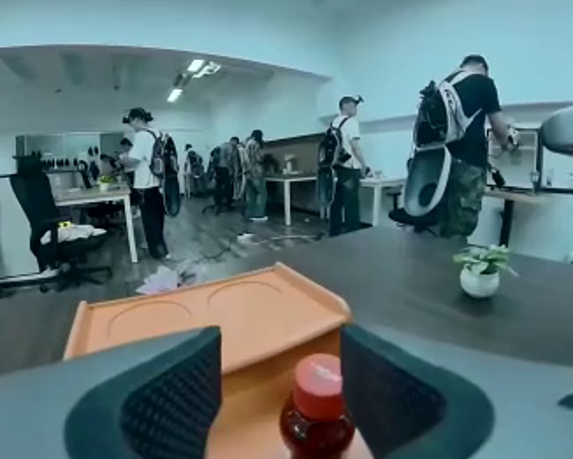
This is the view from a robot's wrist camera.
Query: What's the distance from my viewpoint to the point at (268, 349)?
Options: 101 cm | 47 cm | 215 cm | 22 cm
Result: 22 cm
Query: What depth would a depth sensor at the camera report for the point at (315, 48)?
Options: 201 cm | 305 cm
Result: 305 cm
Query: Checking: how far is the point at (206, 55) from my camera right now?
Options: 77 cm | 43 cm | 136 cm | 240 cm
Result: 240 cm
Query: Of the point at (413, 317) and the point at (113, 36), which one is farther from the camera?
Options: the point at (413, 317) | the point at (113, 36)
Result: the point at (113, 36)
Query: Measured from the camera, is the point at (166, 299) farther than the point at (76, 146)?
Options: No | Yes
Result: No
Query: I need the actual distance from the point at (413, 317) to the point at (166, 299), not the on-screen one.
Options: 33 cm | 22 cm
Result: 33 cm
